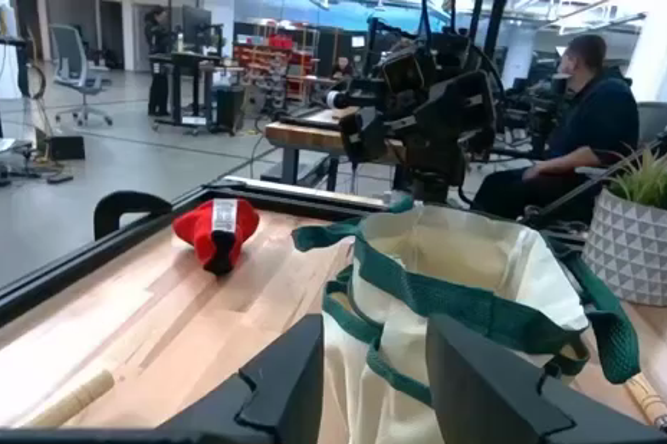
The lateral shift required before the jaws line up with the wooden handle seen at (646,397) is 26 cm to the right.
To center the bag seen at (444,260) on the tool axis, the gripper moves 8 cm to the right and 7 cm down.
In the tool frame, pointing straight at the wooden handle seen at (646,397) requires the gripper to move down.
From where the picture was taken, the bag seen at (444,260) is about 38 cm away.
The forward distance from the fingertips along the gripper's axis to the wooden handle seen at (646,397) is 24 cm.
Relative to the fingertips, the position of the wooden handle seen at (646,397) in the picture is lower.
